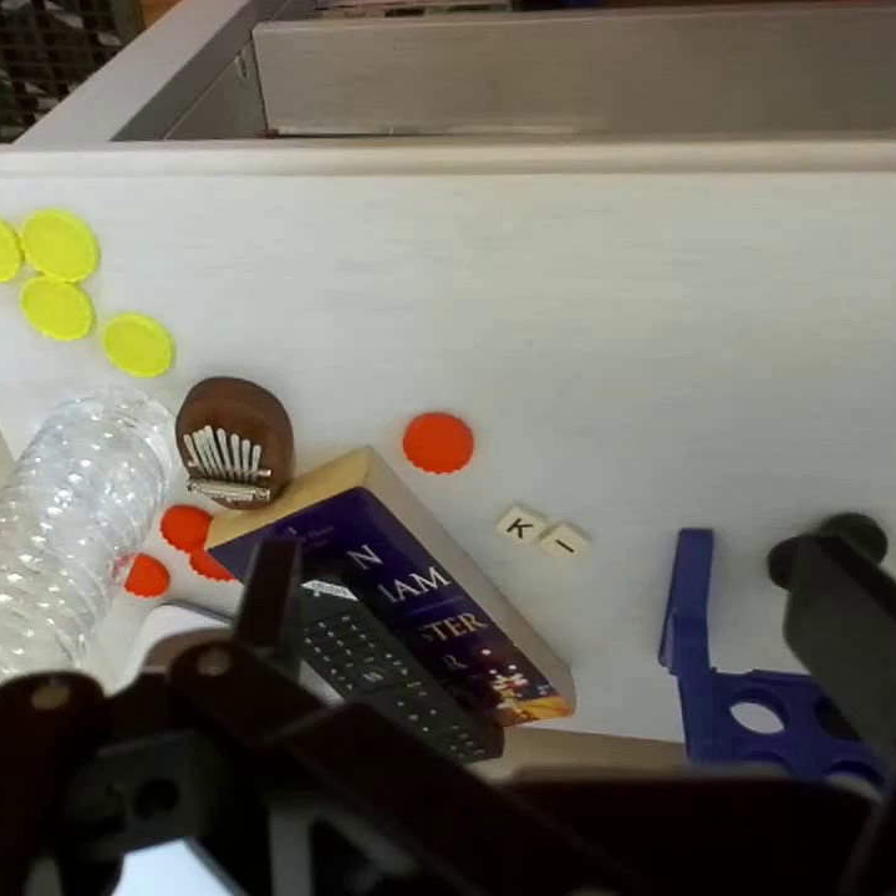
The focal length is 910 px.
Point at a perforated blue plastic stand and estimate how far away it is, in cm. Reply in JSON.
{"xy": [818, 751], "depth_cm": 38.8}
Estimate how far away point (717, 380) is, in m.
0.370
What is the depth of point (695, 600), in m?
0.426
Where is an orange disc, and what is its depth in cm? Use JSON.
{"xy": [437, 443], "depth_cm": 41.7}
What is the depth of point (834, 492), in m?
0.395
